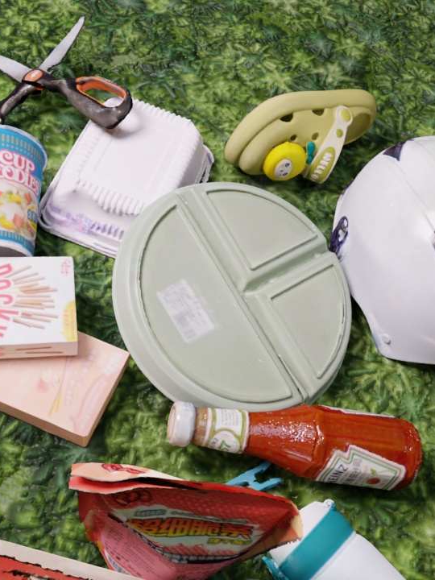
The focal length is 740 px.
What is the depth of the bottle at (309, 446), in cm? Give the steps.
Endpoints: (168, 420), (421, 459)
Actual span ≈ 20.7 cm
Apparent span = √((421 − 168)² + (459 − 420)²) = 256 px
Distance from the camera = focal length × actual span / apparent span = 740 × 20.7 / 256 = 59.8 cm
